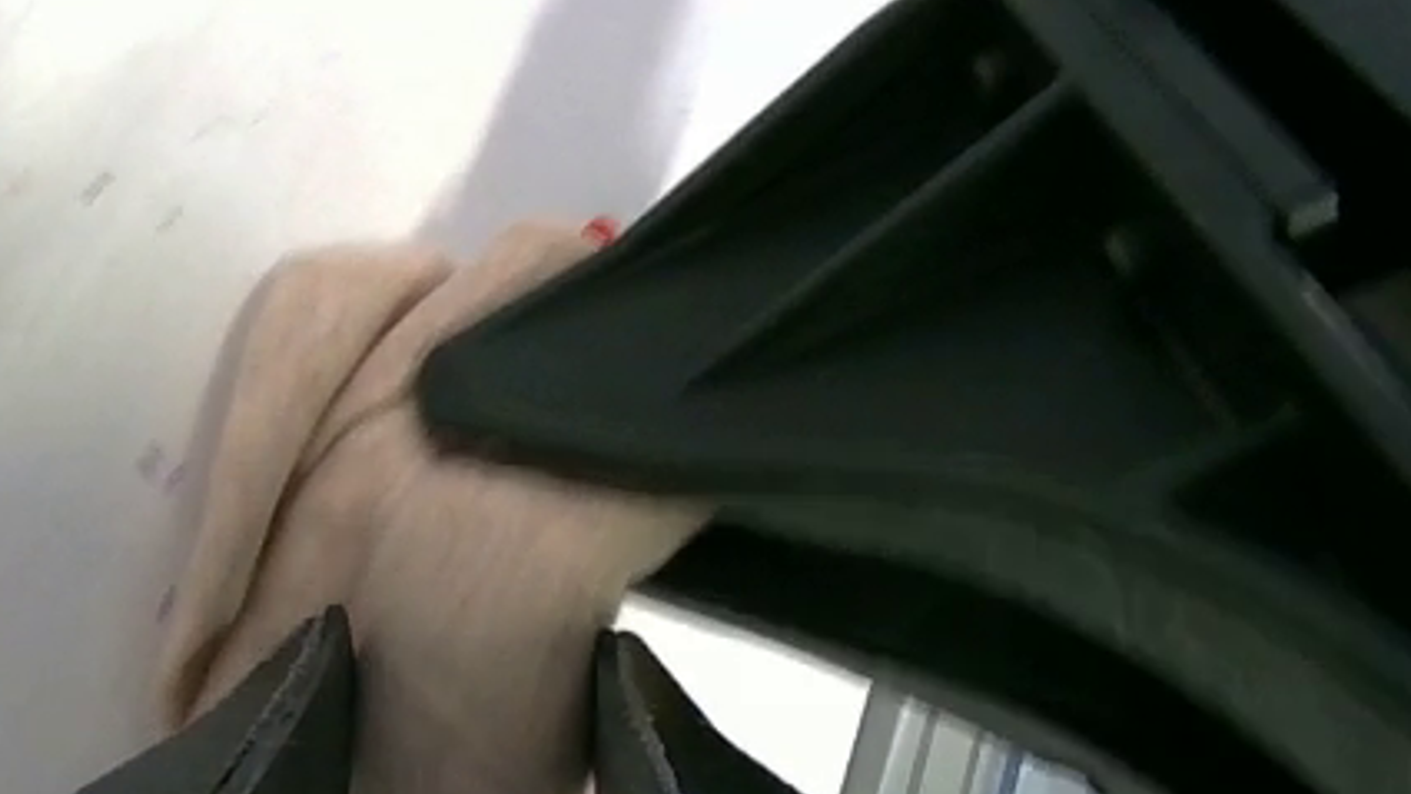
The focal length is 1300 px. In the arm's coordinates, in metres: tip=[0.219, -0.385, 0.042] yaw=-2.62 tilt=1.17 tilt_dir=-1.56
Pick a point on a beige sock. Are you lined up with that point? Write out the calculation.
Beige sock: pixel (479, 576)
Going straight down, the gripper lands at: (471, 654)
Offset right in the picture ≈ -0.006 m
Offset up in the picture ≈ 0.009 m
Picture right, in the arm's axes = (cos(yaw), sin(yaw)) = (cos(-2.62), sin(-2.62)) = (-0.867, -0.498)
Picture up, in the arm's axes = (-sin(yaw), cos(yaw)) = (0.498, -0.867)
Move = offset right × picture right + offset up × picture up = -0.006 × (-0.867, -0.498) + 0.009 × (0.498, -0.867) = (0.010, -0.005) m
New position = tip + move = (0.219, -0.385) + (0.010, -0.005) = (0.229, -0.390) m
Length of the move = √(0.010² + (-0.005)²) = 0.011 m
Lined up (within 0.02 m)? 0.011 < 0.02, so yes
